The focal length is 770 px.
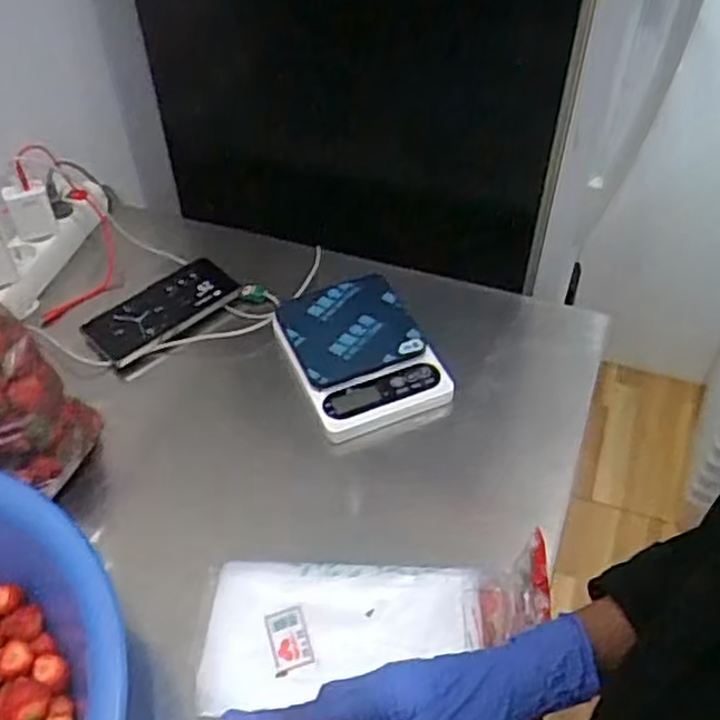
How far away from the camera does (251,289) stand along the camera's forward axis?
878 mm

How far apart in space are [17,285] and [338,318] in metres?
0.348

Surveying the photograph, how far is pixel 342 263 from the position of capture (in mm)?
941

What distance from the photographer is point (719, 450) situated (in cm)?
136.4

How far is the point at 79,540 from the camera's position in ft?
1.789

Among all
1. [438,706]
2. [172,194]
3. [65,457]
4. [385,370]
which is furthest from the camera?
[172,194]

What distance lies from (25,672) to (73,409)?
23.4 centimetres

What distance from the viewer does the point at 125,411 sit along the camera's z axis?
33.17 inches

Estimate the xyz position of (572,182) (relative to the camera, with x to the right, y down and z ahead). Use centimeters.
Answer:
(23.6, -19.8, 85.4)

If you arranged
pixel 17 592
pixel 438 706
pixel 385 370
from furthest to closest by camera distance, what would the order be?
pixel 385 370, pixel 17 592, pixel 438 706

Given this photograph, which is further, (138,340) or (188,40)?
(138,340)

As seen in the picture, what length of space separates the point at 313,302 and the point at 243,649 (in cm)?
37.0

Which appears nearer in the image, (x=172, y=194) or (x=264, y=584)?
(x=264, y=584)

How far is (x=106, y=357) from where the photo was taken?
2.668 feet

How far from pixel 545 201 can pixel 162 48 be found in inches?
17.30

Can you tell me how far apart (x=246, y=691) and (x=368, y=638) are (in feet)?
0.325

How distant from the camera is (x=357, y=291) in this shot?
836 mm

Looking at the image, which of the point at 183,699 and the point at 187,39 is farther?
the point at 187,39

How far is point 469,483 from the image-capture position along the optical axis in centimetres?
82.1

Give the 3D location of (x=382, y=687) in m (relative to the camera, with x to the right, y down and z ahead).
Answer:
(0.013, 0.180, 0.422)

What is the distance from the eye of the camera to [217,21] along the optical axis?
67.2 cm

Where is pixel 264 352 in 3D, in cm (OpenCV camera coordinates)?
(-10.7, -0.8, 86.0)

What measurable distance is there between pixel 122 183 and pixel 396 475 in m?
0.573
